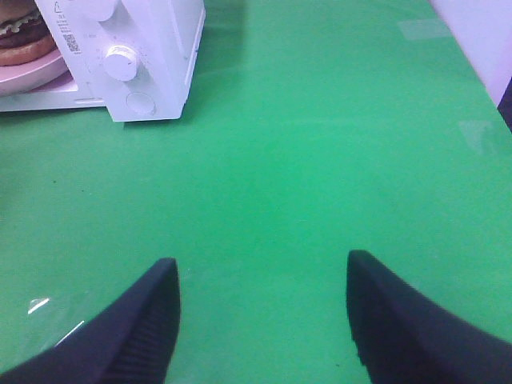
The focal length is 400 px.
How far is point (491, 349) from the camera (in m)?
0.069
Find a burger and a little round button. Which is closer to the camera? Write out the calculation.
Burger: pixel (26, 38), depth ~ 49.4 cm
Little round button: pixel (120, 62), depth ~ 44.1 cm
Comparison: 44.1 < 49.4
Closer: little round button
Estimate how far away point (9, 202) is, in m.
0.473
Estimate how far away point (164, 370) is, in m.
0.103
